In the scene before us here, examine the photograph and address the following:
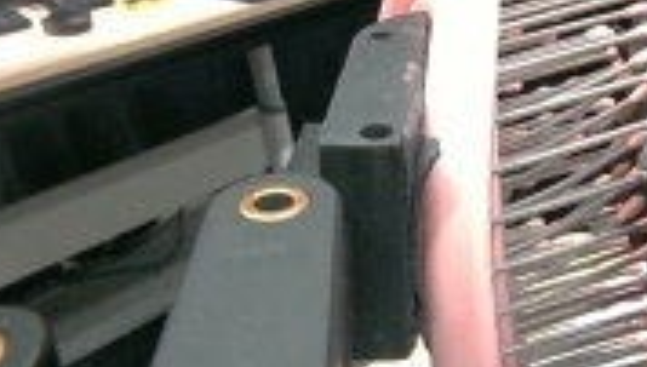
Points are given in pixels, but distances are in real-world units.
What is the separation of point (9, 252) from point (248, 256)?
1.70 metres

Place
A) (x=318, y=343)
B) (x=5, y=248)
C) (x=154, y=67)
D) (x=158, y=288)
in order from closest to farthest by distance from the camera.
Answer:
(x=318, y=343) < (x=154, y=67) < (x=5, y=248) < (x=158, y=288)

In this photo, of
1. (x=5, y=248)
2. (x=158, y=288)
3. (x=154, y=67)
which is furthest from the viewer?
(x=158, y=288)

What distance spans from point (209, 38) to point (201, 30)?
39 mm

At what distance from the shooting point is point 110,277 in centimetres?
210.0

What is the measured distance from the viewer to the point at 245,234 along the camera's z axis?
0.08m

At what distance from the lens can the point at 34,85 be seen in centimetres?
105.0

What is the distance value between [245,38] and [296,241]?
1117 mm

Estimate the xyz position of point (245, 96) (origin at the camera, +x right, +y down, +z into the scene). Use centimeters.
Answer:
(-19.0, -22.5, 207.7)

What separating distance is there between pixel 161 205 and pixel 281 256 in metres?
1.78

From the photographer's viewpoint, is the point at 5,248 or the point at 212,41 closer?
the point at 212,41

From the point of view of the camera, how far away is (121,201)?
1.77 m

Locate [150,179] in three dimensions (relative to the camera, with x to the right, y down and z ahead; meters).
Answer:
(-0.355, -0.012, 1.787)

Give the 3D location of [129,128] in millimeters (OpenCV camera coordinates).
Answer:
(-450, -135, 2001)

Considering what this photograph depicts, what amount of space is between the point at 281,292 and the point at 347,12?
48.17 inches

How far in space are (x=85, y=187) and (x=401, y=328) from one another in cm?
169.6

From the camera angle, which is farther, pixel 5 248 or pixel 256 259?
pixel 5 248

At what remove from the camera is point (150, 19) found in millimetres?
1291

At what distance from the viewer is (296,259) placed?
0.235ft

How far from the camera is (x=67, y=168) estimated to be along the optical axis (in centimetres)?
195.7

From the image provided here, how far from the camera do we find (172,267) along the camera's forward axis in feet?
6.84

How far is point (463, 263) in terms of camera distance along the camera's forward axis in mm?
87
